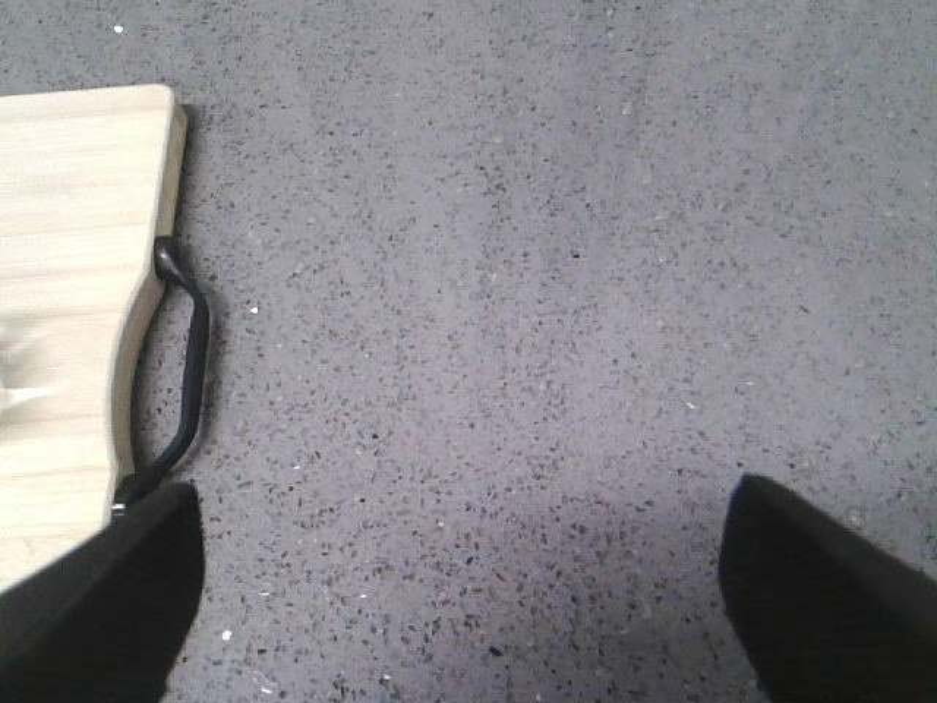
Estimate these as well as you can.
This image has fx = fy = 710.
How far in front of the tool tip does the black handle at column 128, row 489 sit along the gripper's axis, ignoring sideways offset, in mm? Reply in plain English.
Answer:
Only counting the approach direction, the black handle at column 128, row 489 is forward of the fingertip plane by 107 millimeters.
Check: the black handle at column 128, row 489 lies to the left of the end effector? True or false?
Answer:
True
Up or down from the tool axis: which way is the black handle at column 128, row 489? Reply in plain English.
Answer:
For pointing at the black handle at column 128, row 489, the required vertical shift in gripper coordinates is down.
